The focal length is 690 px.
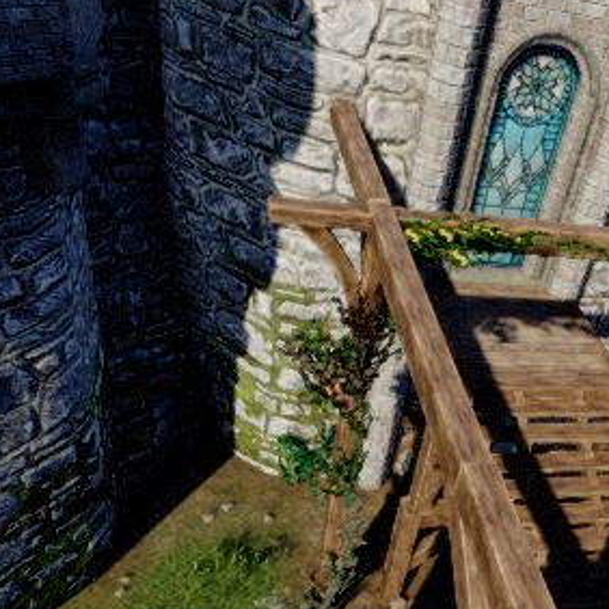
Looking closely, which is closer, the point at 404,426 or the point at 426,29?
the point at 426,29

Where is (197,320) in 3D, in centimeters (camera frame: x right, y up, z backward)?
(-193, -42, -1436)

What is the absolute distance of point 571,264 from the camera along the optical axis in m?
11.8

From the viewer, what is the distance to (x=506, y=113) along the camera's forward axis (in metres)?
11.1

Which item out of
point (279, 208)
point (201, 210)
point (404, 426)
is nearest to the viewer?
point (279, 208)

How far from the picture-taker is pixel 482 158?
1144 cm

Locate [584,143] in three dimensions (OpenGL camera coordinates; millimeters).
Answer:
(4582, 2612, -11146)

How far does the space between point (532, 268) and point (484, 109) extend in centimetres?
312

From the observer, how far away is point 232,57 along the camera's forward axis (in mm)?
11312

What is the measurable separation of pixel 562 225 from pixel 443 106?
301 cm

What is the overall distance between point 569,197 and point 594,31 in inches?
100

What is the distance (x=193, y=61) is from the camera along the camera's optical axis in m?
11.9

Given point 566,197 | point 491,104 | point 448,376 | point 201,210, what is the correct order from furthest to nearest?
point 201,210 → point 566,197 → point 491,104 → point 448,376

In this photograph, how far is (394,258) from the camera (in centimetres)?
685

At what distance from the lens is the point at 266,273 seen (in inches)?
494

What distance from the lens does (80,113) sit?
8.29 m

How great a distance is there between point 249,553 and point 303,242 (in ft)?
19.5

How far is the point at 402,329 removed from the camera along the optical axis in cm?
617

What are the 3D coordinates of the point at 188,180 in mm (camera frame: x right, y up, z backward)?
(-1772, 1970, -12940)

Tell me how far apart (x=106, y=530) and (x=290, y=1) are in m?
8.87

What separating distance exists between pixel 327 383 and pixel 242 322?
5061 millimetres

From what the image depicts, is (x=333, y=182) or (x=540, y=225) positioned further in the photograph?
(x=333, y=182)
